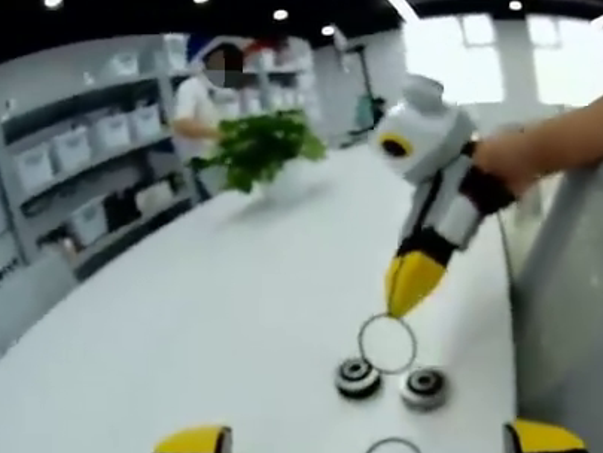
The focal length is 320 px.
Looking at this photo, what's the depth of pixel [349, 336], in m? roughly 0.334 m
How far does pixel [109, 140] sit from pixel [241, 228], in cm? roughly 175.0 cm
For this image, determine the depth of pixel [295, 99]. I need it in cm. roughly 410.7 cm
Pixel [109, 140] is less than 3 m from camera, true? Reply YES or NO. YES
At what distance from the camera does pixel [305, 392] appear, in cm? roughly 27.3 cm
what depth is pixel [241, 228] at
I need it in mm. roughly 851 mm
